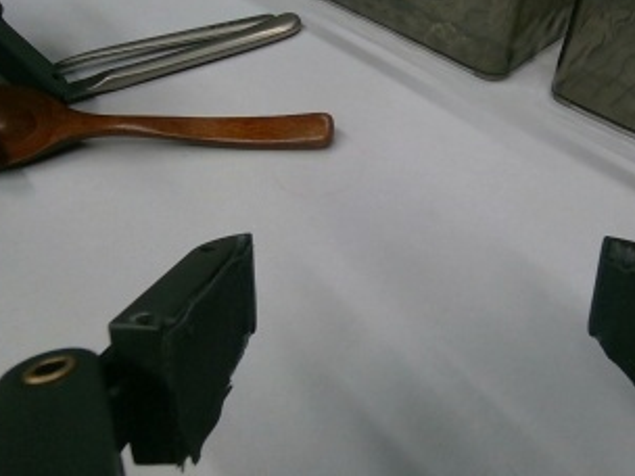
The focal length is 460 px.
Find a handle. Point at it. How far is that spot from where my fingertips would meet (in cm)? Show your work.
Where the fingertips would meet: pixel (413, 252), depth ≈ 11.2 cm
Handle: pixel (299, 130), depth ≈ 19.6 cm
Forward = object depth - fingertip depth = 19.6 - 11.2 = 8.4 cm
Right of the fingertips ≈ -4.2 cm
Down from the fingertips ≈ -4.8 cm
Straight-line distance = sqrt(forward^2 + right^2 + down^2) = sqrt(8.4^2 + (-4.2)^2 + (-4.8)^2) = 10.5 cm
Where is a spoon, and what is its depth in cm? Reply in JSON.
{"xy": [5, 124], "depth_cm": 18.7}
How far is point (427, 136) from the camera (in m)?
0.199
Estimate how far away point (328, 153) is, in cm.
19.5
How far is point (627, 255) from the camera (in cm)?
8.7
